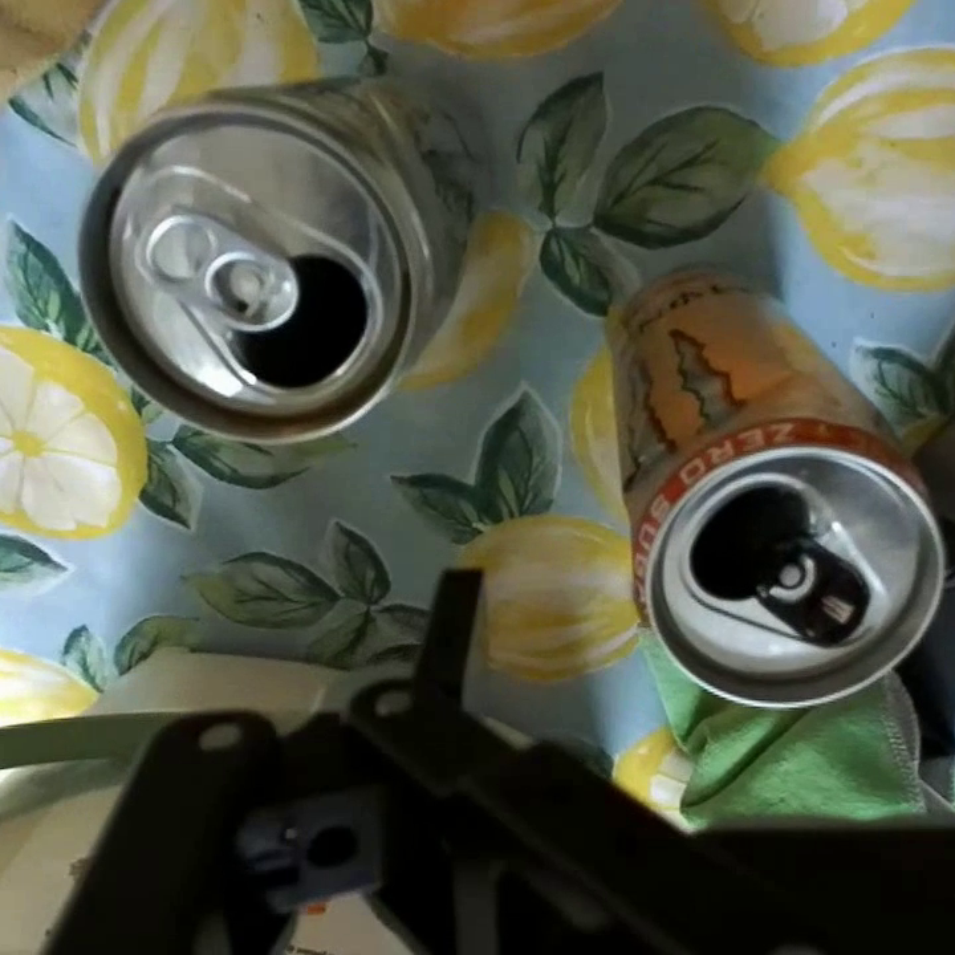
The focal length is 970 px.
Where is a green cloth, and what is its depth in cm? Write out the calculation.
Position in the image: (801, 762)
Edge pixels: (672, 733), (917, 724)
Apparent size = √((917 − 672)² + (733 − 724)²) = 245 px
Physical size ≈ 8.9 cm
Distance = focal length × physical size ÷ apparent size = 970 × 8.9 ÷ 245 = 35.2 cm
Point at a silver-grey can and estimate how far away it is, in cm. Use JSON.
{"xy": [257, 267], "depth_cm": 15.2}
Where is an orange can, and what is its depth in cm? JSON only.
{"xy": [762, 466], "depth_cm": 16.9}
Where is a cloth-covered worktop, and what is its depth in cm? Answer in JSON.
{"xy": [311, 509], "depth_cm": 33.6}
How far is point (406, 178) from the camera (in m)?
0.163
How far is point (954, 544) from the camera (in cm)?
30.5
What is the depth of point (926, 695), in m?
0.333
